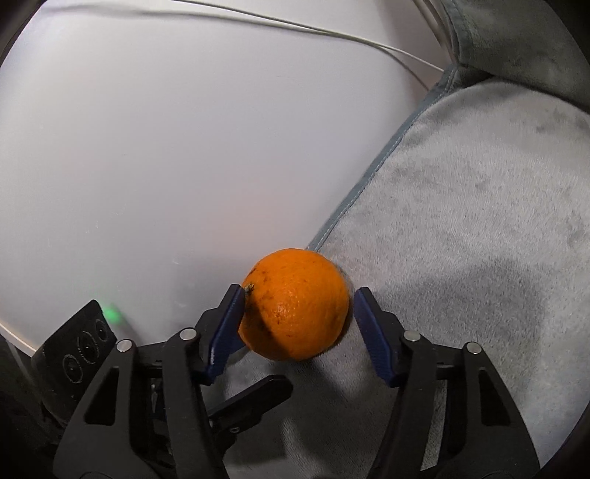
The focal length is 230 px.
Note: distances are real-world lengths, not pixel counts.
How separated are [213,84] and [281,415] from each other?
210 mm

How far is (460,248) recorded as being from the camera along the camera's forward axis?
93 mm

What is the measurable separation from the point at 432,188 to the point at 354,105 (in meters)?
0.08

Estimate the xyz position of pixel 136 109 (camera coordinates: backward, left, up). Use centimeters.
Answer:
(-9.5, 9.6, 7.3)

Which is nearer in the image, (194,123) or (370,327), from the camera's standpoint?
(370,327)

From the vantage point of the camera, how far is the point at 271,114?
13.1 centimetres

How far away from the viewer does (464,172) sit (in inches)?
4.14

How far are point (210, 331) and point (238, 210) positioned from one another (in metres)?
0.10

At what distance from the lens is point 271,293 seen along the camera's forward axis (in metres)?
0.11

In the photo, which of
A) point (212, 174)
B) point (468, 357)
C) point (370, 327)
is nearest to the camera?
point (468, 357)

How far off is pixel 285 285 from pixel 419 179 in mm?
105

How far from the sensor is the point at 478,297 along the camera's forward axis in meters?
0.08

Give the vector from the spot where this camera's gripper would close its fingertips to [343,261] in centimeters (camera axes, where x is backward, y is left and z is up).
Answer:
(-1.6, -3.0, 1.7)

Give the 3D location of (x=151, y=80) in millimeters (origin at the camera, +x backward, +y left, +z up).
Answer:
(-90, 86, 90)

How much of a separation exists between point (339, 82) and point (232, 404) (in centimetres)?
20.4

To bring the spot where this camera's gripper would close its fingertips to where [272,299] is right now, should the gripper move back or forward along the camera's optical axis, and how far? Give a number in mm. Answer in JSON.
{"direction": "back", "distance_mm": 21}

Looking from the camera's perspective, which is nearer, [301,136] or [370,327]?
[370,327]

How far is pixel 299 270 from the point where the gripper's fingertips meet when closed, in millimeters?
23

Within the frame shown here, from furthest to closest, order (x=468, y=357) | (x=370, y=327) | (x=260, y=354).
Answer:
1. (x=260, y=354)
2. (x=370, y=327)
3. (x=468, y=357)

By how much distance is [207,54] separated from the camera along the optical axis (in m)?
0.10

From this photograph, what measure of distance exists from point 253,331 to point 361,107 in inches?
6.63

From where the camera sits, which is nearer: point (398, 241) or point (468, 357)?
point (468, 357)

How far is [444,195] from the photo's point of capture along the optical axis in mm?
111

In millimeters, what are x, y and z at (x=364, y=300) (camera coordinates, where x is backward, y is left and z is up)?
(-97, -31, -31)

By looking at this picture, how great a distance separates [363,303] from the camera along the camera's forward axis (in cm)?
9.6

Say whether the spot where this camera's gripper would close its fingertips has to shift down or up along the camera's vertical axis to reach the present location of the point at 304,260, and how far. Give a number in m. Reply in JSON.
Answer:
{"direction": "up", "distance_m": 0.022}

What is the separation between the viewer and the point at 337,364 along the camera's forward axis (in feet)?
0.36
